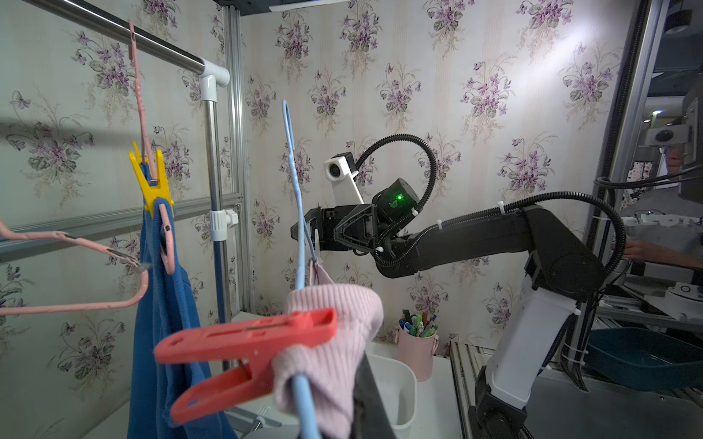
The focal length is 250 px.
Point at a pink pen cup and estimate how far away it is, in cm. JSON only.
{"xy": [416, 348], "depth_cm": 60.7}
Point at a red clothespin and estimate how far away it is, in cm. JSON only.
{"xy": [252, 340], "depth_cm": 7.3}
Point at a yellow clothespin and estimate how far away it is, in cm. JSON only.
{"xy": [157, 191], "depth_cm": 20.7}
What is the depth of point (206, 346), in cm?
7.2
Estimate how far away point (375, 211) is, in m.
0.349
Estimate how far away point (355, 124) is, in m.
0.753
